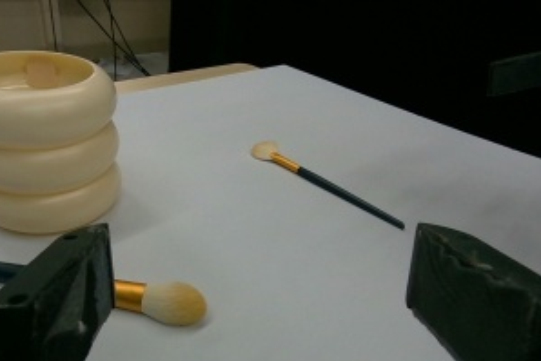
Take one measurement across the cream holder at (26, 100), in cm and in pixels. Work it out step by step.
Physical size ≈ 12.9 cm
Edge pixels: (23, 52), (36, 233)
Size in pixels = √((36 − 23)² + (233 − 52)²) = 181 px
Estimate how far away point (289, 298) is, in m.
0.25
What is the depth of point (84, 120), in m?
0.23
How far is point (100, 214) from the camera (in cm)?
28.2
